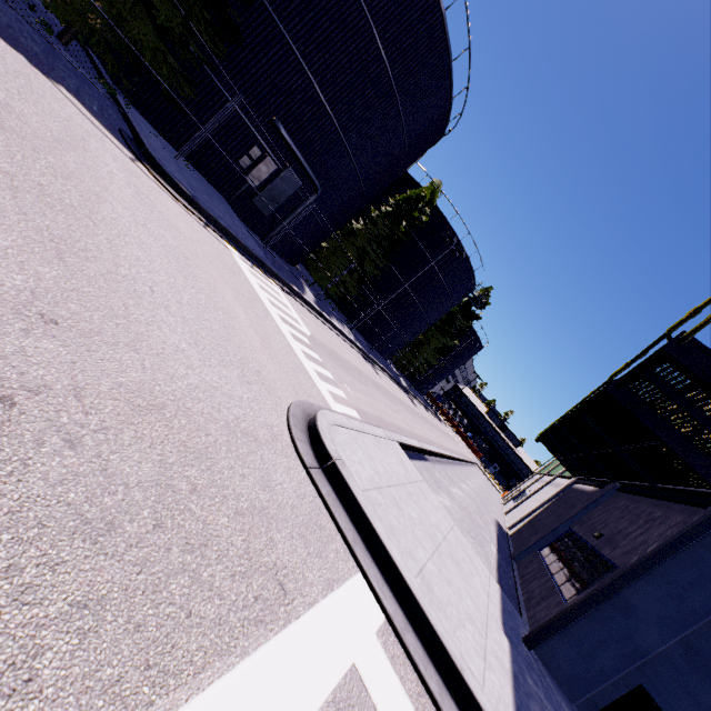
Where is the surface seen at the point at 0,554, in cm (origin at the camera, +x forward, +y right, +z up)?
(159, -159, -89)

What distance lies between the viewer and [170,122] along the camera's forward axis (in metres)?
13.7

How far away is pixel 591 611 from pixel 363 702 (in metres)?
6.37

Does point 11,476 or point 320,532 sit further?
point 320,532

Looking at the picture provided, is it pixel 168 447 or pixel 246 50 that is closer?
pixel 168 447

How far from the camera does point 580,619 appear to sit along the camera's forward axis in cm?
680

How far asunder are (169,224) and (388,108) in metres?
14.0

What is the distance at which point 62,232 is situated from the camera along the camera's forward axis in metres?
3.77

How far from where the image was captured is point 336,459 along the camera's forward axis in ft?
16.7

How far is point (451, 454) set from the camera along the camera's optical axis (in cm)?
2303

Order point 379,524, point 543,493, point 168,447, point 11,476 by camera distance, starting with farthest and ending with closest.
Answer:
point 543,493, point 379,524, point 168,447, point 11,476

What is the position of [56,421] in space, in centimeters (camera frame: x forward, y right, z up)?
(224, -189, -42)

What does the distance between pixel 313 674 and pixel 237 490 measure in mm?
1491

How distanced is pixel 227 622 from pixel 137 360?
2325 mm

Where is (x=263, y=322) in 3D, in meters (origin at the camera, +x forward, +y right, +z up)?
(8.03, -2.07, 0.74)

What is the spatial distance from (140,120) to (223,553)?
1375 cm

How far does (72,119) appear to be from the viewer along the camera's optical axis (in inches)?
261

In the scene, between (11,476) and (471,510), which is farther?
(471,510)

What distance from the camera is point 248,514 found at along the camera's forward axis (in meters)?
3.15

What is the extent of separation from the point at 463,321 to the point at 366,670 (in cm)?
4692

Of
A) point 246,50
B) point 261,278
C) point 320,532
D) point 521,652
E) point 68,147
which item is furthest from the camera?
point 246,50

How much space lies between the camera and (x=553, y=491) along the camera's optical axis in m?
21.6

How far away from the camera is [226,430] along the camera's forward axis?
149 inches
